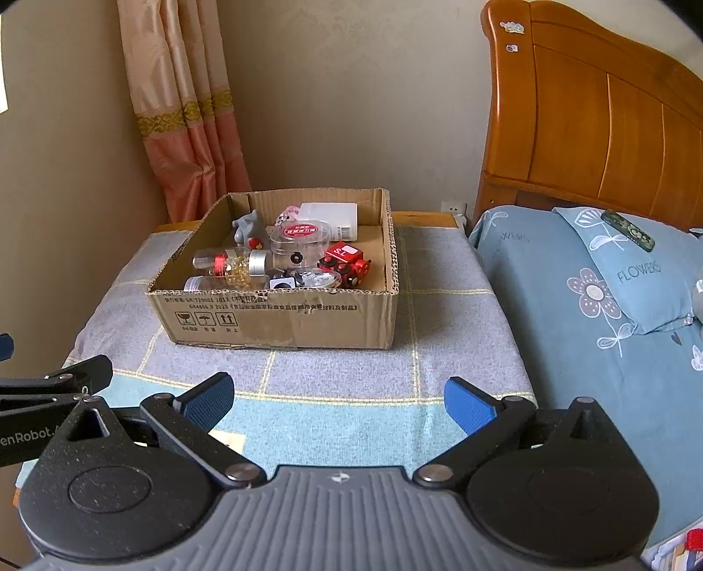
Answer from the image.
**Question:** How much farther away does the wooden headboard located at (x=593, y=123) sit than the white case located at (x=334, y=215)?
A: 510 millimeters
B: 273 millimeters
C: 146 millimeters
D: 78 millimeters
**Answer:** C

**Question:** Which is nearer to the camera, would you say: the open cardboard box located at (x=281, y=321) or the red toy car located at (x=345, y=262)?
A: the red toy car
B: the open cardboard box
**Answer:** B

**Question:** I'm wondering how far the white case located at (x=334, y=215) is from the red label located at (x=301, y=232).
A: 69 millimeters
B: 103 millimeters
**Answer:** A

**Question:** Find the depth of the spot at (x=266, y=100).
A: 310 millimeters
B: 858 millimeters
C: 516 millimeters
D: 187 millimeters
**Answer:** B

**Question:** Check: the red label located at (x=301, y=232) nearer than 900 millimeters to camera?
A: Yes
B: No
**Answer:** A

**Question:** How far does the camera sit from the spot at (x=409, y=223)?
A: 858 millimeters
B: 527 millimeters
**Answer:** B

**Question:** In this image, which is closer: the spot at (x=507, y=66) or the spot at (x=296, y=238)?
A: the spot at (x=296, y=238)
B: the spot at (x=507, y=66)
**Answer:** A

